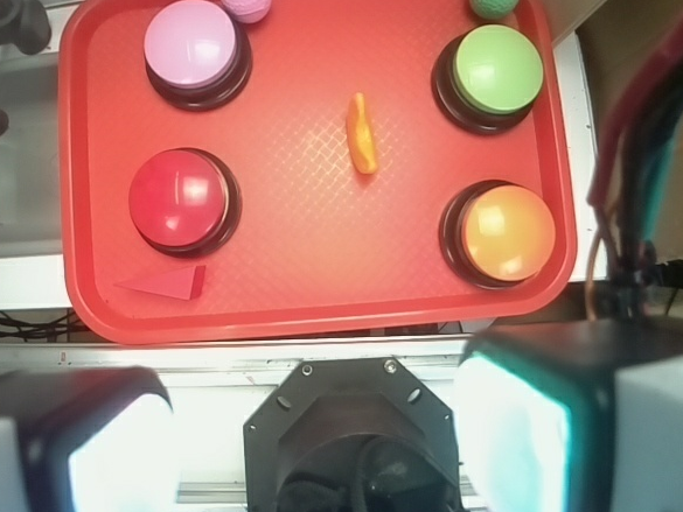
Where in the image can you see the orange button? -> (506,232)
